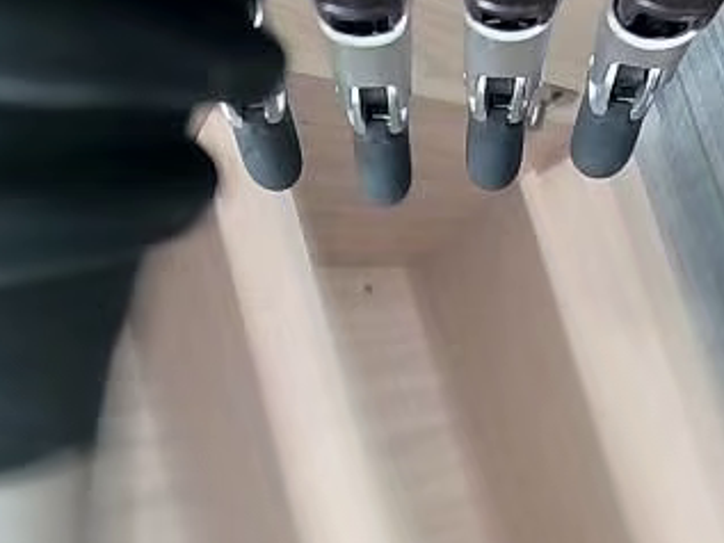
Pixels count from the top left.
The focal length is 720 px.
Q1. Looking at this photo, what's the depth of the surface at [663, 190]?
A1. That's 71.0 cm.

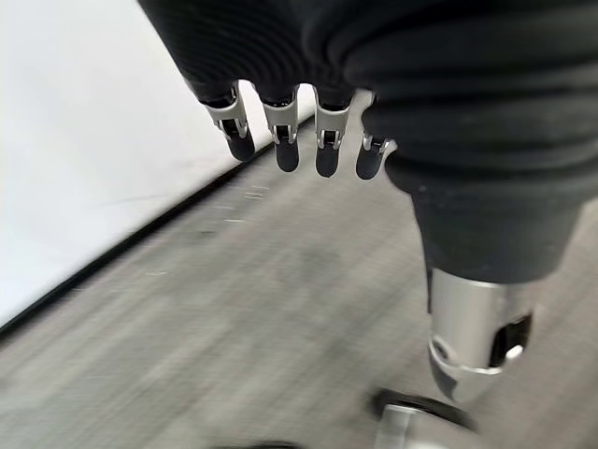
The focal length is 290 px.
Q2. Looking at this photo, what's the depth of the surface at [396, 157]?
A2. That's 6.2 cm.

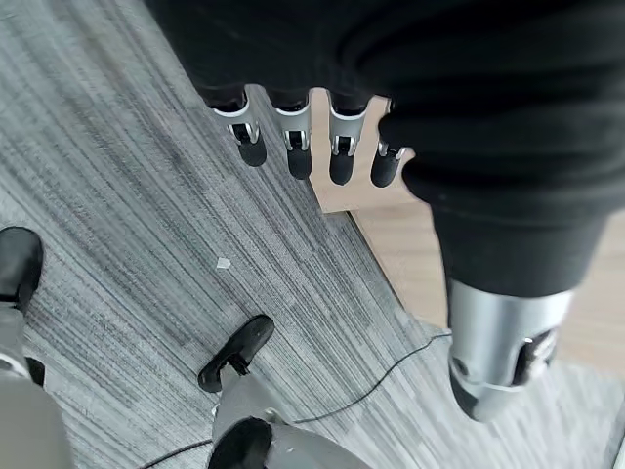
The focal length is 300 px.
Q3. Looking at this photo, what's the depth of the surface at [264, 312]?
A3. That's 64.6 cm.

